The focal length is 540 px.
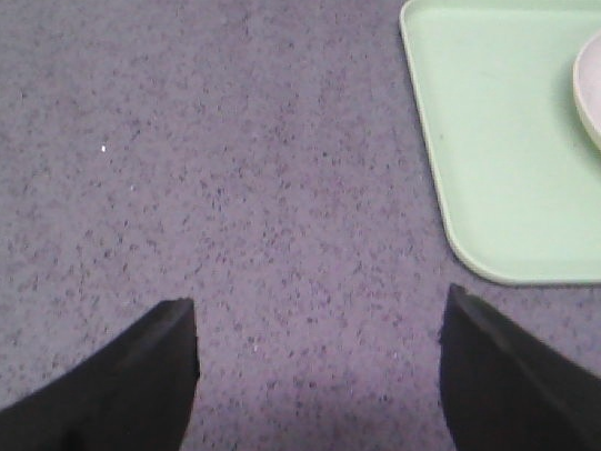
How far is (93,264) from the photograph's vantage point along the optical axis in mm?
298

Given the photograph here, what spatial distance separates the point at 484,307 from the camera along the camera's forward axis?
106 mm

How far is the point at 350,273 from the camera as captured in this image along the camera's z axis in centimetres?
30.1

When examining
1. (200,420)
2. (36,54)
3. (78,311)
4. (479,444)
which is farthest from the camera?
(36,54)

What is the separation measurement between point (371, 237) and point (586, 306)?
4.77 inches

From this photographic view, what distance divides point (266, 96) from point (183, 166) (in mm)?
81

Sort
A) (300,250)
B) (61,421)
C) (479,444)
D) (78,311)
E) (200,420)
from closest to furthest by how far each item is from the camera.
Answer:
(61,421) → (479,444) → (200,420) → (78,311) → (300,250)

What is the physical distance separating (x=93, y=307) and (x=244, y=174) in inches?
4.49

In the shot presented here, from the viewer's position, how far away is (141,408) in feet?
0.29

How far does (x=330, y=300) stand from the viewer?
0.955ft

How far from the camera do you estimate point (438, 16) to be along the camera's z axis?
17.04 inches

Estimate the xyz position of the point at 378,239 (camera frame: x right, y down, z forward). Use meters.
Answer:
(0.045, 0.008, 0.314)

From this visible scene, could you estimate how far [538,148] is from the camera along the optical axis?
1.166ft

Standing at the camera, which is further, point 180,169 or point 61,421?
point 180,169

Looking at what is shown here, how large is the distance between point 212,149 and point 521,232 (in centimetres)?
19.5

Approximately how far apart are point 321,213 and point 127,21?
22.7 centimetres

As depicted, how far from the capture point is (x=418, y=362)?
0.899 ft

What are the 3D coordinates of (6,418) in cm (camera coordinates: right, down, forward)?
(-3.7, 2.5, 7.2)

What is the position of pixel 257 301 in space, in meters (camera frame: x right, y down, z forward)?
(-0.023, 0.040, 0.289)

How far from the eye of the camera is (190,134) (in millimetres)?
353

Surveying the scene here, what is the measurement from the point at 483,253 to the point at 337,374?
109 millimetres

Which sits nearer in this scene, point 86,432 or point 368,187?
point 86,432

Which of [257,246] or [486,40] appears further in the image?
[486,40]
